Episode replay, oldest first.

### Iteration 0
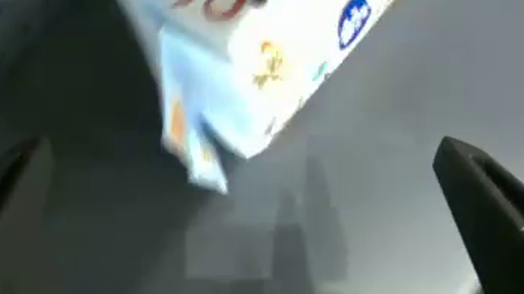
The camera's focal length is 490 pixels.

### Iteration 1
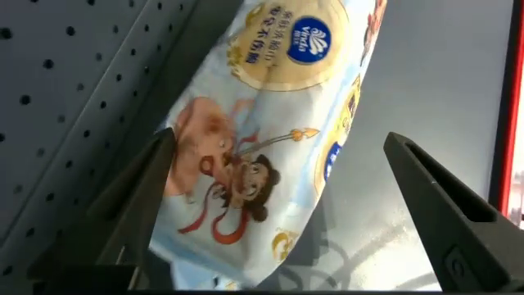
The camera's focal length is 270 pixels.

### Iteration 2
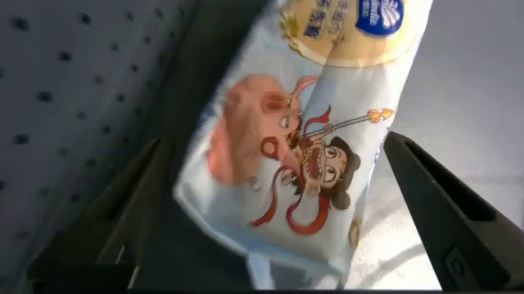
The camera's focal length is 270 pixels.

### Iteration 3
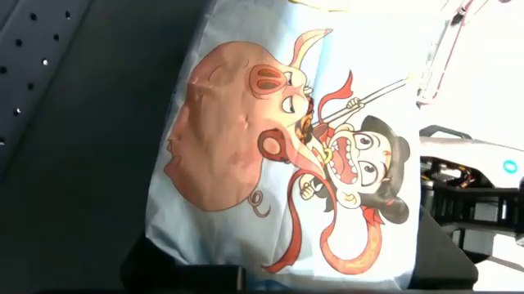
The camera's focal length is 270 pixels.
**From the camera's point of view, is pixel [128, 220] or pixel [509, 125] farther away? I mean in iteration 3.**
Pixel [509, 125], I'd say.

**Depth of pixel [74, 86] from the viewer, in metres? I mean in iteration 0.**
That's 0.282 m.

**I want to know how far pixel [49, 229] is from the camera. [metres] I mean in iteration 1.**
Its depth is about 0.188 m.

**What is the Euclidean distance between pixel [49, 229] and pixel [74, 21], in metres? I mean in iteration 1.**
Around 0.140 m.

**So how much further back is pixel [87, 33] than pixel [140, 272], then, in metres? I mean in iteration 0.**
Around 0.045 m, I think.

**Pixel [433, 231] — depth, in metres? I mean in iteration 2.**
Somewhere near 0.094 m.

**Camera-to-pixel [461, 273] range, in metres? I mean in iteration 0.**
0.231 m from the camera.

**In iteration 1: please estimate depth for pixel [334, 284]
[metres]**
Around 0.175 m.

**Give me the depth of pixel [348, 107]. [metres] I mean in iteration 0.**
Pixel [348, 107] sits about 0.266 m away.

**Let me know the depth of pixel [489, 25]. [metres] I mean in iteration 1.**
0.211 m from the camera.

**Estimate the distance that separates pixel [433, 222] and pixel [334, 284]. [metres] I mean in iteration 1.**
Around 0.103 m.

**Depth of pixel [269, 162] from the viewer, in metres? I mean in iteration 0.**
Somewhere near 0.259 m.

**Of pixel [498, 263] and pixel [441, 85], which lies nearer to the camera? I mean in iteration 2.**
Pixel [498, 263] is closer to the camera.

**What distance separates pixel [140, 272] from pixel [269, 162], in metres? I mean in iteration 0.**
Best guess: 0.087 m.

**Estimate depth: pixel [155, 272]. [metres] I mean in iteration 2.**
I'd say 0.193 m.

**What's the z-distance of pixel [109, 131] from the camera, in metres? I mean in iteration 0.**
I'd say 0.274 m.

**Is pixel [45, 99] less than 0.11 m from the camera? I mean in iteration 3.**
No.

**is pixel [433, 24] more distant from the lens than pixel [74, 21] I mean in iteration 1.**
Yes.

